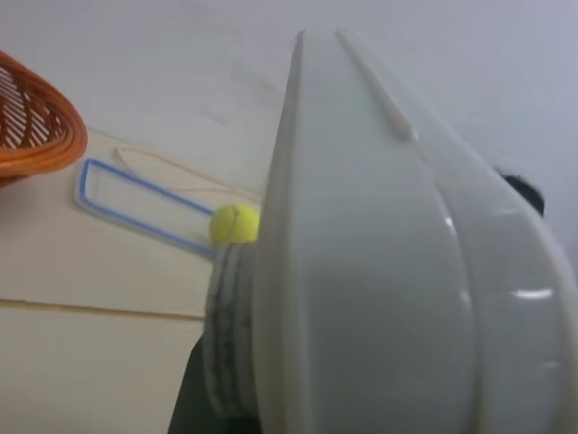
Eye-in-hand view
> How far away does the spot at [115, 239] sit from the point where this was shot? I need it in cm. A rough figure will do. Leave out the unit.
34
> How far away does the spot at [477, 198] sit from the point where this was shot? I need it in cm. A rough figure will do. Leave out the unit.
6
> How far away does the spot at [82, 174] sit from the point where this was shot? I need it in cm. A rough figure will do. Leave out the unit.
38
